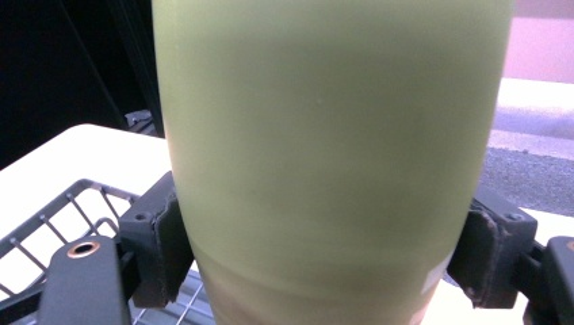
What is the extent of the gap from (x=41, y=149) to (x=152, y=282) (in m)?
0.485

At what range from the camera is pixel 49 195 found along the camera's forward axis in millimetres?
354

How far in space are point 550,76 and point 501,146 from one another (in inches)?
14.05

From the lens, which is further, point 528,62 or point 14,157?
point 528,62

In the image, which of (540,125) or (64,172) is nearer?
(64,172)

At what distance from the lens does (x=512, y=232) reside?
0.214 feet

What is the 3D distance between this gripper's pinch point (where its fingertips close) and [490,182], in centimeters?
144.8

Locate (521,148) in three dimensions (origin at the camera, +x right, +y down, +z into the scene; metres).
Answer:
(1.143, -0.067, 1.417)

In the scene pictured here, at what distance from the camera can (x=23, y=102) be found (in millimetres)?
951

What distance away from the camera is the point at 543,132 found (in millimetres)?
1451

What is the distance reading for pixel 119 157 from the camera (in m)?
0.402

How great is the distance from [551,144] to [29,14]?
2.193 metres

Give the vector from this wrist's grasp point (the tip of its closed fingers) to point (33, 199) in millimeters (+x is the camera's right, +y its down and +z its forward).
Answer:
(-312, 38, 237)

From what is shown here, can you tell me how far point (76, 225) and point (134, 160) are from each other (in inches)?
4.27

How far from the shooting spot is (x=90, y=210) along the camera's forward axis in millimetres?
331

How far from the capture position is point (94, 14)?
1.078 meters

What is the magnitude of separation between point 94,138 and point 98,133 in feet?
0.050

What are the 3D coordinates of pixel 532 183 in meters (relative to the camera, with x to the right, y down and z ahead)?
(1.047, 0.091, 1.241)

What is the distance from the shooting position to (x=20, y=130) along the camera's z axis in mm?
959

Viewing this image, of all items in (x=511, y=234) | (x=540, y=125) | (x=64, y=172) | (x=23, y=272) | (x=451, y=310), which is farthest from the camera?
(x=540, y=125)

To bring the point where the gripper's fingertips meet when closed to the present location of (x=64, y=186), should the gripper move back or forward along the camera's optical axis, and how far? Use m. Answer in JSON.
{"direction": "forward", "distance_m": 0.252}

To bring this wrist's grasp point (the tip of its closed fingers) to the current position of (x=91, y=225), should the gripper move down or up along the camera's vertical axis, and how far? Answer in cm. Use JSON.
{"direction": "down", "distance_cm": 4.2}

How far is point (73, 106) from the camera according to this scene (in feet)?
3.634

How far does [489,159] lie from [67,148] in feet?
5.205

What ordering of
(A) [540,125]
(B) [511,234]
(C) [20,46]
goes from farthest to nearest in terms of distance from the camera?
(A) [540,125] > (C) [20,46] > (B) [511,234]

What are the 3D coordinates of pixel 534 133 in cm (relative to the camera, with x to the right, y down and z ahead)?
(124.6, -14.5, 147.0)

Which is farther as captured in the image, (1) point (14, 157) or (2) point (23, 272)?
(1) point (14, 157)
